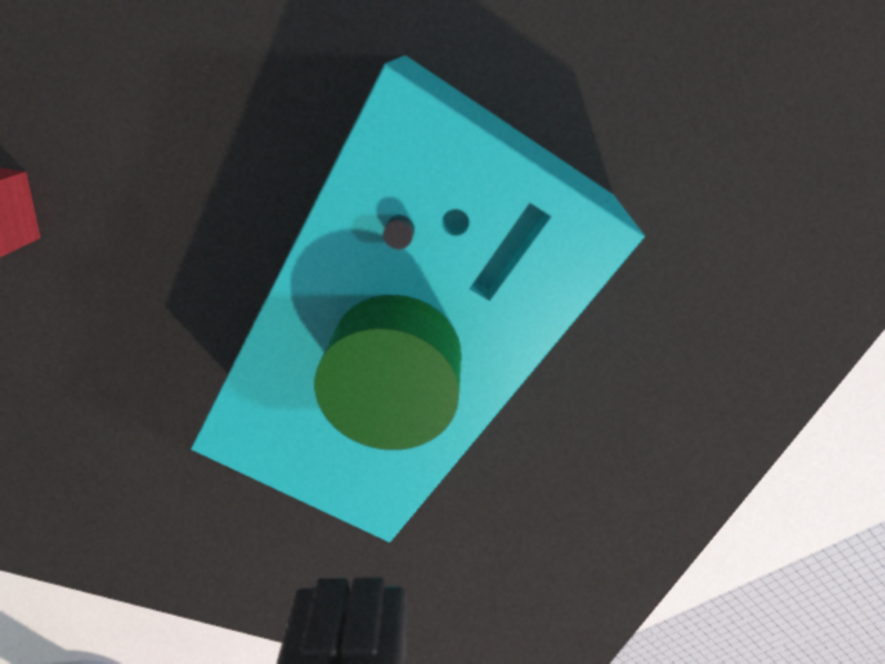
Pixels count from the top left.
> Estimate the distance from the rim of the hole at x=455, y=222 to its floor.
Around 0.7 centimeters
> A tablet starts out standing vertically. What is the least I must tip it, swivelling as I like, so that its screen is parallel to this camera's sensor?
Around 61°
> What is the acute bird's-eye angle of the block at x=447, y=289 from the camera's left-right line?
Around 59°
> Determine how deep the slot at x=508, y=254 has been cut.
Around 1.0 centimeters
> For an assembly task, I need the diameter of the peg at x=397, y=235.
Around 1.0 centimeters
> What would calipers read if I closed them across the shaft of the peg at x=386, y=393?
Around 4.9 centimeters
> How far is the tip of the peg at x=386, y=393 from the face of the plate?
Around 2.6 centimeters
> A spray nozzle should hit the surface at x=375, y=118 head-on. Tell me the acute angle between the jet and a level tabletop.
Around 90°
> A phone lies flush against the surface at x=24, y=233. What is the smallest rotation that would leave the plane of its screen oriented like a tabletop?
Around 90°
